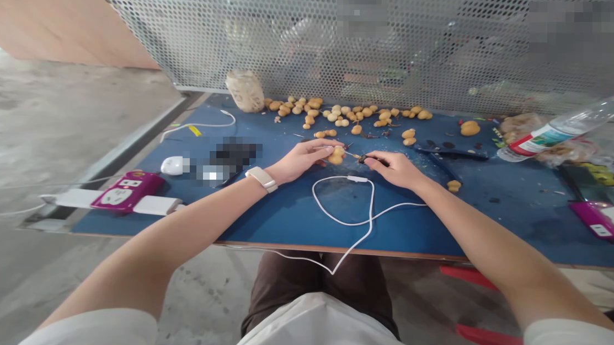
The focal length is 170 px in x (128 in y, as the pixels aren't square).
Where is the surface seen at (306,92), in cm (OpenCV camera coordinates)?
(0.2, -34.0, 58.3)

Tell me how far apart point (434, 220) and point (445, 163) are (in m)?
0.217

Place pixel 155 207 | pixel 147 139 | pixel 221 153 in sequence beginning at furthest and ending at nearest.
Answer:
pixel 147 139 > pixel 221 153 > pixel 155 207

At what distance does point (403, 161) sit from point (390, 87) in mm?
420

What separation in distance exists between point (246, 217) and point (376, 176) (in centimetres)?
29.5

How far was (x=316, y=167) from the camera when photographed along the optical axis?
0.397 metres

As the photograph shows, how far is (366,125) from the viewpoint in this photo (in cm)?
51.9

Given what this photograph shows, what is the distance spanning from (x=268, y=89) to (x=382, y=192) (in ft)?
1.806

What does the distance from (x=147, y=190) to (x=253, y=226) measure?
21.9 cm

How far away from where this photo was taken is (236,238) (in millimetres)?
293

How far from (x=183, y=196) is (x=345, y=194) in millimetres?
322

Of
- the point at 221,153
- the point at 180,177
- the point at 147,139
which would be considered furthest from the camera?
the point at 147,139

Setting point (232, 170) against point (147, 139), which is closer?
point (232, 170)

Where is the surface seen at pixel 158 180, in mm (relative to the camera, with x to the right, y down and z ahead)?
(-287, 21, 357)

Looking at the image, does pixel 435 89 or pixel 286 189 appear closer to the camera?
pixel 286 189

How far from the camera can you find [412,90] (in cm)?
56.0

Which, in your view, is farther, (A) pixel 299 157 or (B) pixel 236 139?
(B) pixel 236 139

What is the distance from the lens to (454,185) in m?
0.351

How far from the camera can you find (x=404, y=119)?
1.782ft

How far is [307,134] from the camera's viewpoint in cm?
48.8

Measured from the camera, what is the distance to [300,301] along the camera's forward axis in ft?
1.290

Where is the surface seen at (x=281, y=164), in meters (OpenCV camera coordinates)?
(-0.046, -0.020, 0.322)

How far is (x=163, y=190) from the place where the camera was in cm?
36.5
